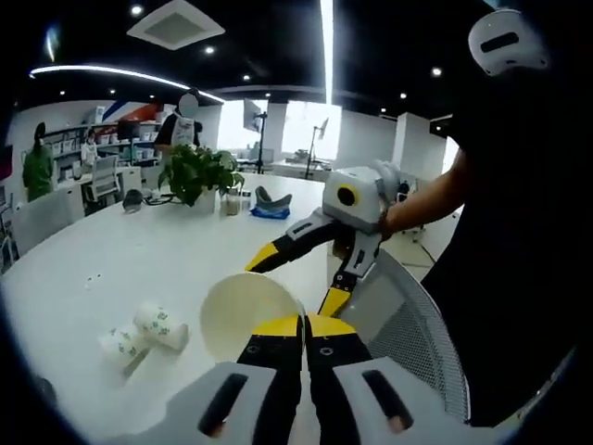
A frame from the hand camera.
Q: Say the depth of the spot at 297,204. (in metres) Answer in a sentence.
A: In camera coordinates, the spot at 297,204 has a depth of 1.121 metres.
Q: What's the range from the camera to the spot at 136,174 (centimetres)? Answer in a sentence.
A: Along the camera's viewing axis, the spot at 136,174 is 220.5 centimetres out.
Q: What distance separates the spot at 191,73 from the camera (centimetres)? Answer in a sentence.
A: The spot at 191,73 has a depth from the camera of 316.0 centimetres.
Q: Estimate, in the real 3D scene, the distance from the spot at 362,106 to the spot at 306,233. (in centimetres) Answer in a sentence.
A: The 3D distance between the spot at 362,106 and the spot at 306,233 comes to 604.5 centimetres.
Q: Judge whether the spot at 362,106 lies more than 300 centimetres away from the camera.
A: Yes
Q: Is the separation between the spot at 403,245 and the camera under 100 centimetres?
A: No
